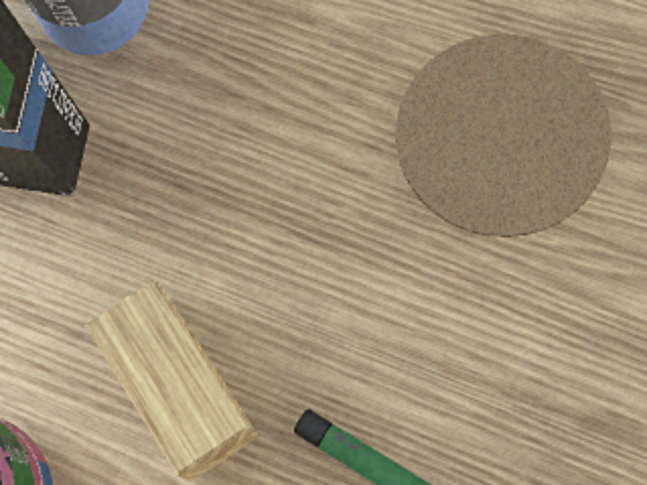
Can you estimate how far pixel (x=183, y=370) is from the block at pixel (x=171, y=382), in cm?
0.8
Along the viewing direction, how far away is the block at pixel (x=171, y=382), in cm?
63.5
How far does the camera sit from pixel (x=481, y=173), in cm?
68.8
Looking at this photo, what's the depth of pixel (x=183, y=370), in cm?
63.6
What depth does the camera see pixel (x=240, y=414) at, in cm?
63.1
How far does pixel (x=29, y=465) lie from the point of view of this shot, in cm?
62.6
